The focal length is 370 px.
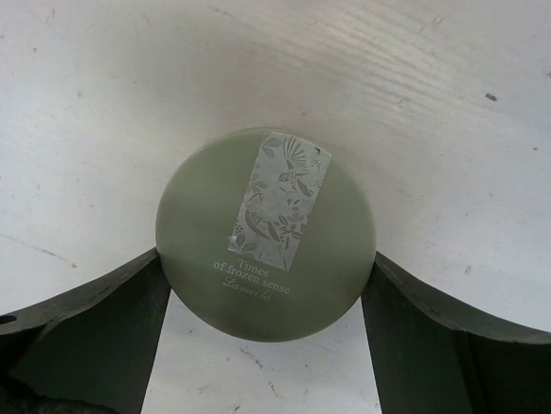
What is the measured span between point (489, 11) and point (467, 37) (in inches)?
0.40

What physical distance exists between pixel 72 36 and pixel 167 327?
13.8 centimetres

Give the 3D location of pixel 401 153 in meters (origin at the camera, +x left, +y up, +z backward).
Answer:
(-0.051, 0.022, -0.149)

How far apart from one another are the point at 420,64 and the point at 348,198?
0.206 ft

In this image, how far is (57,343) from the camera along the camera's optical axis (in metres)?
0.072

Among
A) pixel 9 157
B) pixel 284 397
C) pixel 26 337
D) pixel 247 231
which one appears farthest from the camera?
pixel 284 397

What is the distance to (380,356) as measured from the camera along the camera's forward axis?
11.4 centimetres

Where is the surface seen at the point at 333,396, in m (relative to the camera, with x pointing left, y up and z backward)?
(-0.031, -0.101, -0.193)

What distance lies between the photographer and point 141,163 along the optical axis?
0.162 meters

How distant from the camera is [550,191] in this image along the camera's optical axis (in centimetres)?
14.7

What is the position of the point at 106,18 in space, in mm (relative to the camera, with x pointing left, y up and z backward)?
(65, 73, -144)

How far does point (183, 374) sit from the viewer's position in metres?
0.199

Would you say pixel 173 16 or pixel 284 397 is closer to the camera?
pixel 173 16

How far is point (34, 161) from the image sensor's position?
0.547 ft

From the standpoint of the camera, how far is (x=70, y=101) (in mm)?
156

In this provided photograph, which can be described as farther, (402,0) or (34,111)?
(34,111)

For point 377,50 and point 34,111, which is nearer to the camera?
point 377,50

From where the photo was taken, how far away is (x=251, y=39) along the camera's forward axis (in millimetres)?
141

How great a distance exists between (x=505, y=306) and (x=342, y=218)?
105 millimetres

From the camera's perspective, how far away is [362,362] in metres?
0.184

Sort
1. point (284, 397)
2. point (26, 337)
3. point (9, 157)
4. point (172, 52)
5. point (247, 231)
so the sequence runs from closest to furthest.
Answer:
1. point (26, 337)
2. point (247, 231)
3. point (172, 52)
4. point (9, 157)
5. point (284, 397)

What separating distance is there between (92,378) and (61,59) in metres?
0.127

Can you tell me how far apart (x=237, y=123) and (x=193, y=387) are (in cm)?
14.5
